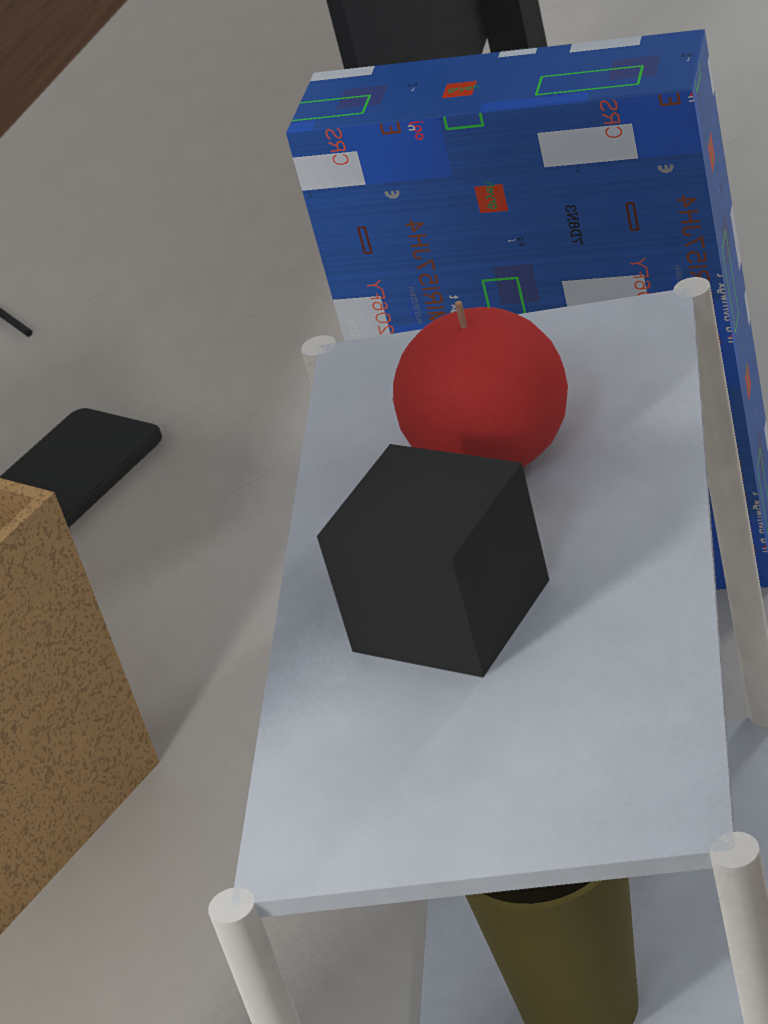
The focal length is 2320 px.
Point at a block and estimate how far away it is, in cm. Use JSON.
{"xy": [435, 558], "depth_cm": 74.2}
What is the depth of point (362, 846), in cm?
71.8
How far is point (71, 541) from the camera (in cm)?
106.0
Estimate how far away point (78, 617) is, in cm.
107.4
